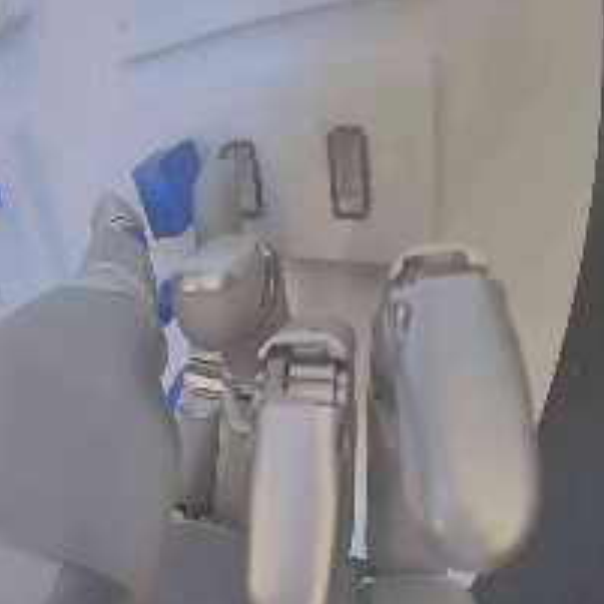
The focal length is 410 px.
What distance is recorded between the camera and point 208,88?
131mm

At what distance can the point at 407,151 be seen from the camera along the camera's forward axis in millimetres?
121

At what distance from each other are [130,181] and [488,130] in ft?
0.441

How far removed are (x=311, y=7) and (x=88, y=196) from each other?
0.416ft

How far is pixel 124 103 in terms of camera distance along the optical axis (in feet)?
0.468

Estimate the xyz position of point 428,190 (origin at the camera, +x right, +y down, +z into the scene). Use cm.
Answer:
(3.9, -2.6, 12.4)

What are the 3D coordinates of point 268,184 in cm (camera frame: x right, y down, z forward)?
(-1.0, -3.2, 13.8)

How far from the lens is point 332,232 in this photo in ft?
0.459

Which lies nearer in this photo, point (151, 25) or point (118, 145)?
point (151, 25)

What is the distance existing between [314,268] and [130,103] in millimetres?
88

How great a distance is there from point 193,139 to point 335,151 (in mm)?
51

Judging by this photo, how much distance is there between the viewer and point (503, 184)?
124mm

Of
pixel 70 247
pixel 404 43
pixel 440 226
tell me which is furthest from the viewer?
pixel 70 247

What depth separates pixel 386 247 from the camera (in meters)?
0.137

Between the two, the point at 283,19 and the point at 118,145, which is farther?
the point at 118,145

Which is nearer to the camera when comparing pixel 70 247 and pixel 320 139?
pixel 320 139

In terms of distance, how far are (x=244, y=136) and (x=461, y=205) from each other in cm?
7.3

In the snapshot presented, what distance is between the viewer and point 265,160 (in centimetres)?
13.4

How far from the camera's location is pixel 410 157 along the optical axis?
12.2 cm

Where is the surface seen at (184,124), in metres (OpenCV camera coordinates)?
(-0.040, -0.052, 0.137)

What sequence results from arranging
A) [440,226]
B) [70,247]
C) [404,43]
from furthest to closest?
[70,247] → [440,226] → [404,43]

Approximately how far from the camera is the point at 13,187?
0.554 feet

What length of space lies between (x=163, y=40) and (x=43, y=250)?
125 millimetres
